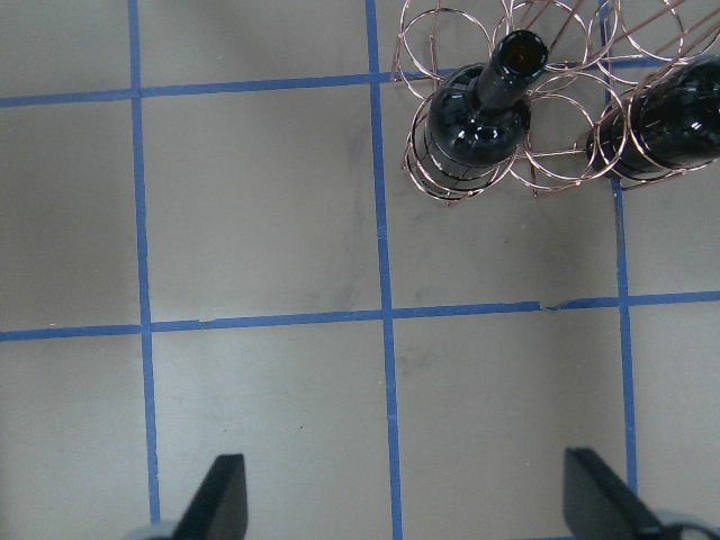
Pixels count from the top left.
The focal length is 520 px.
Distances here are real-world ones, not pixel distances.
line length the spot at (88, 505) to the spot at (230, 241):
30.5cm.
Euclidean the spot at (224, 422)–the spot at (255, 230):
19.6cm.
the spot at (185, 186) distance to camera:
52.4cm.
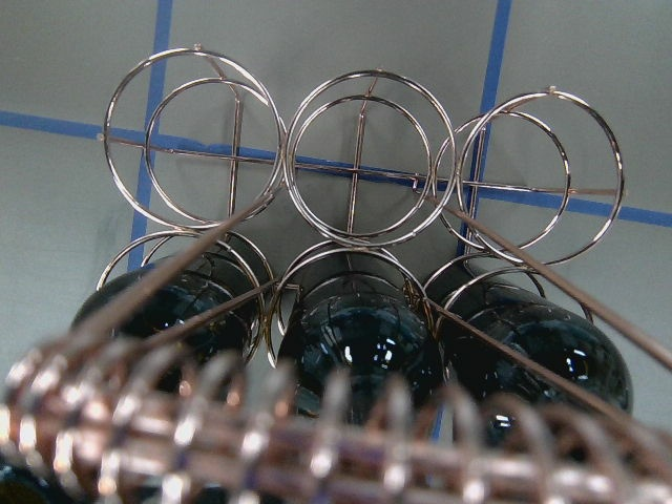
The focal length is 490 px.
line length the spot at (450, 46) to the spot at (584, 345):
23.7cm.
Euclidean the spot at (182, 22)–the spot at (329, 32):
10.2cm.
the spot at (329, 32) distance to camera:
33.9cm.
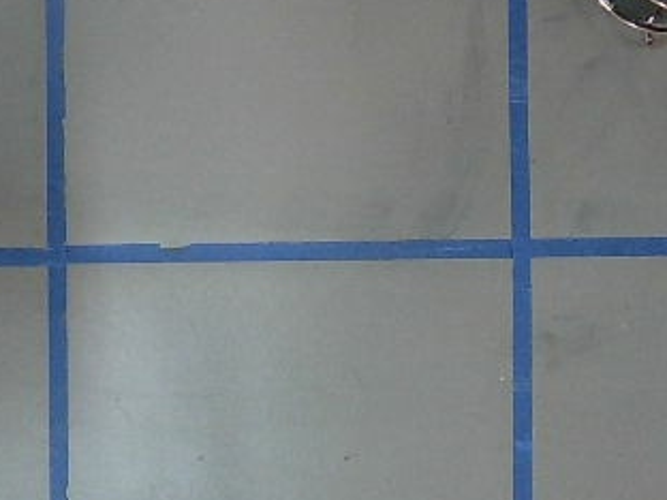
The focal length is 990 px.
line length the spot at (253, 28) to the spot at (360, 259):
13.3cm.
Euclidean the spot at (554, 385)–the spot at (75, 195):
27.0cm.
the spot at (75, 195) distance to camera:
52.9cm.
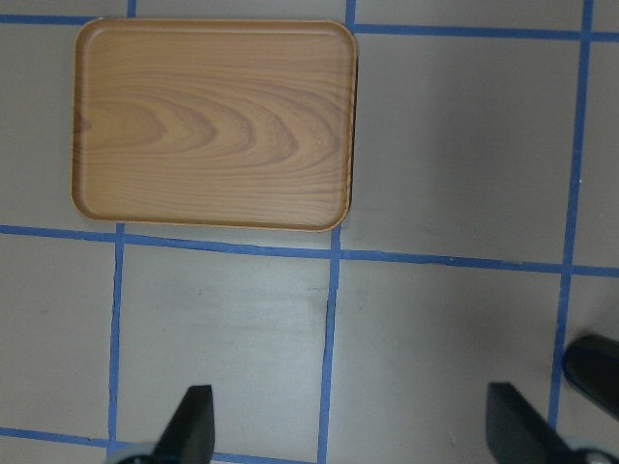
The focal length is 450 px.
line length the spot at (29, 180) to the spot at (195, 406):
48.6cm.
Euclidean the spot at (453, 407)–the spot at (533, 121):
31.3cm.
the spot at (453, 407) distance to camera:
47.9cm.
